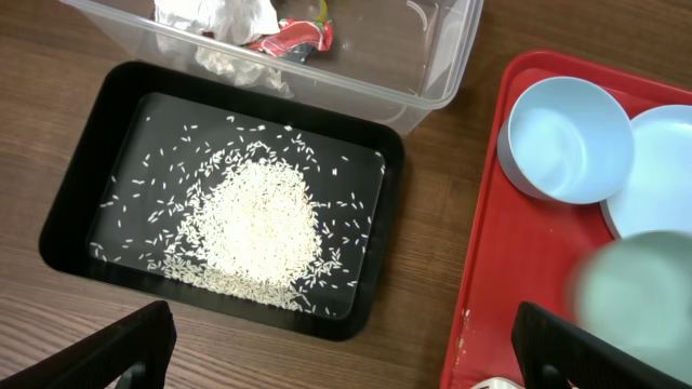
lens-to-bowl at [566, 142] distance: 360 millimeters
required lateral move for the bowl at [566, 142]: right
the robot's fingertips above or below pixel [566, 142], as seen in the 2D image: below
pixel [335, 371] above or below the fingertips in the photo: below
